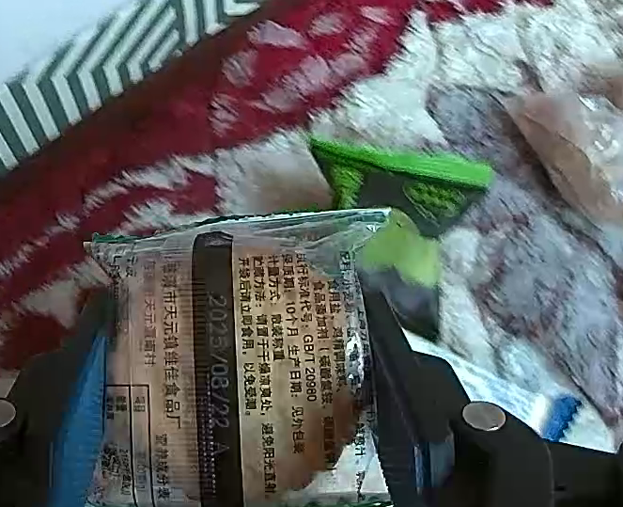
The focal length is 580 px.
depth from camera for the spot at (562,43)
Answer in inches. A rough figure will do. 10 inches.
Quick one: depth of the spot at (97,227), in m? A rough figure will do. 0.21 meters.
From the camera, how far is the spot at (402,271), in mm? 176 millimeters.
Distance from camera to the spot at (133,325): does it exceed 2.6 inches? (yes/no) Yes.
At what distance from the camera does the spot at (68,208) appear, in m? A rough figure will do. 0.22 meters.
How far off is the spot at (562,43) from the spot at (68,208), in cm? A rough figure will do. 24 centimeters.
